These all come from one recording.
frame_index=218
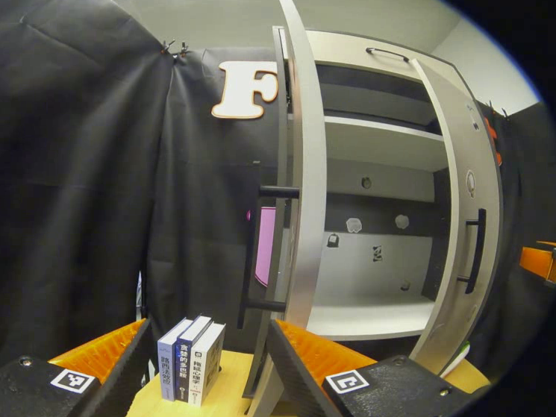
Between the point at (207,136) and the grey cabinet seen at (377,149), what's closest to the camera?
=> the grey cabinet seen at (377,149)
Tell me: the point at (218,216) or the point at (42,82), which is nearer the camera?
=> the point at (42,82)
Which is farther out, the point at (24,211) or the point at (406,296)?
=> the point at (406,296)
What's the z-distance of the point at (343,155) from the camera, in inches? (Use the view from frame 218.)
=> about 24.7 inches
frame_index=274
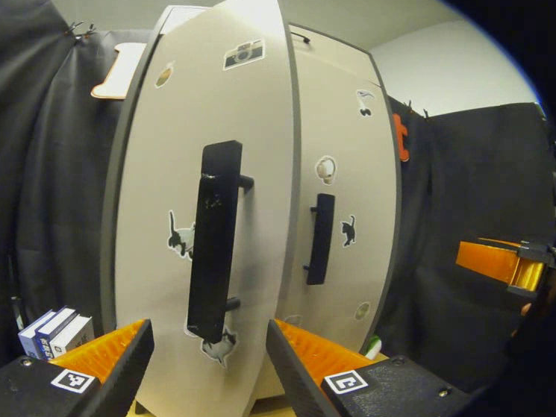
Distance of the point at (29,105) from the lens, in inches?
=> about 12.7 inches
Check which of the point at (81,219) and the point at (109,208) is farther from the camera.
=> the point at (81,219)
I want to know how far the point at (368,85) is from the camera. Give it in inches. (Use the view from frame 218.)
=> about 19.4 inches
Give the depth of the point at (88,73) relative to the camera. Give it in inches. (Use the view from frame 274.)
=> about 19.1 inches
